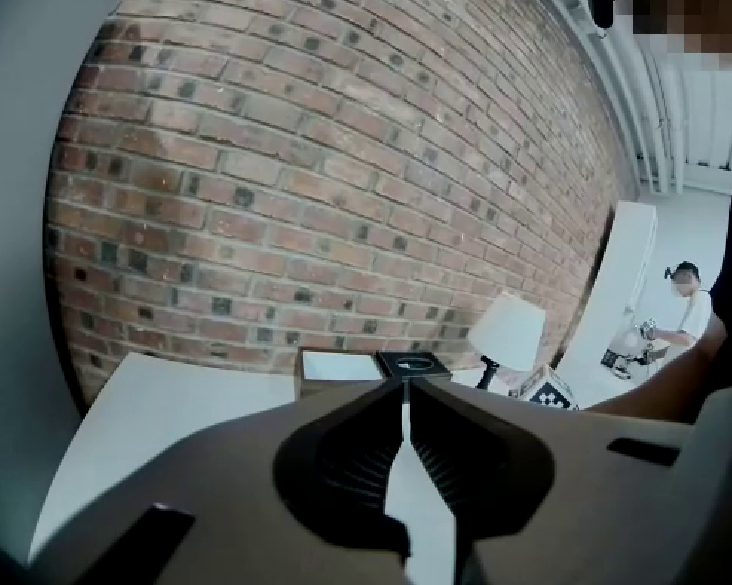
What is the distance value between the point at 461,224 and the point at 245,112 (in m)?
0.600

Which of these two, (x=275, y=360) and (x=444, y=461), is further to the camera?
(x=275, y=360)

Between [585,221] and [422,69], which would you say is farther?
[585,221]

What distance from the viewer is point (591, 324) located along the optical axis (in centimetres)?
100.1

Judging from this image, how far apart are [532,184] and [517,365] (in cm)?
64.6

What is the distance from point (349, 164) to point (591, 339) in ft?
5.453

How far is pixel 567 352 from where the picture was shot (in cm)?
111.6

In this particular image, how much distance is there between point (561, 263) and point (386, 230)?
100.9 cm

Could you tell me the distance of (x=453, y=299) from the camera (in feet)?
2.255

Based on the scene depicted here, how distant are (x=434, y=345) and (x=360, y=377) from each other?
32.8 centimetres

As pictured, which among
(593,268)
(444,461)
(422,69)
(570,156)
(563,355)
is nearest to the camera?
(444,461)

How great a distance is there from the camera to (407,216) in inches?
20.78

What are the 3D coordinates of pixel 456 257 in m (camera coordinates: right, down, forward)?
(0.272, -0.103, 0.628)

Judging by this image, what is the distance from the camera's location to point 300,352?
559mm

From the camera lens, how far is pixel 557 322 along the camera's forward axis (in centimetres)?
108.5

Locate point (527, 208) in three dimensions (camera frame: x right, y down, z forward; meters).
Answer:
(0.596, -0.304, 0.656)

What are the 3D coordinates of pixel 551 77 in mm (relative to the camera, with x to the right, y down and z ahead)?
(722, -861, 460)

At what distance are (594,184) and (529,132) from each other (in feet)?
2.501

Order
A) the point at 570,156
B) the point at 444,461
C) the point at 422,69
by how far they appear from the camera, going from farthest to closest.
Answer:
the point at 570,156 > the point at 422,69 > the point at 444,461

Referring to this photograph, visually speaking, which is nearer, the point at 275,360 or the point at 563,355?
the point at 275,360

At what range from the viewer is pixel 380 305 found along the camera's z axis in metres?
0.604

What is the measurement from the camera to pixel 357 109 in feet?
1.288

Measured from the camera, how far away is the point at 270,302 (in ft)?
1.662
